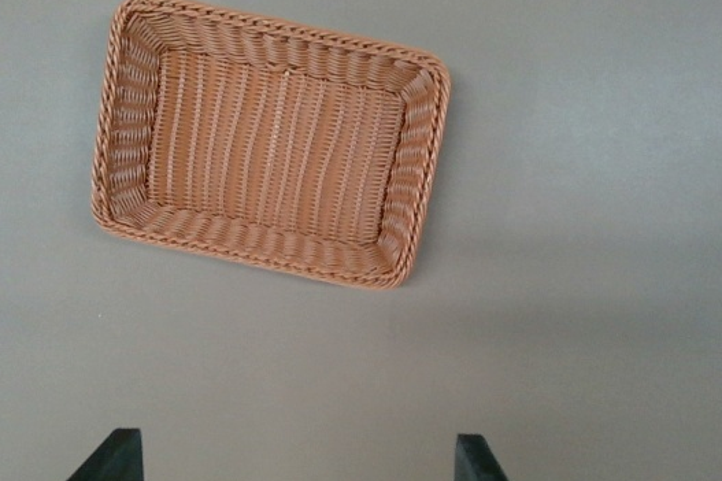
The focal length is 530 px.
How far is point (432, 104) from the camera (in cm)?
53.3
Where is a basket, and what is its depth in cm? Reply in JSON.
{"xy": [269, 143], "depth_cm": 59.5}
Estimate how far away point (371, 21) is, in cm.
57.1
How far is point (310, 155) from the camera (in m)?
0.596
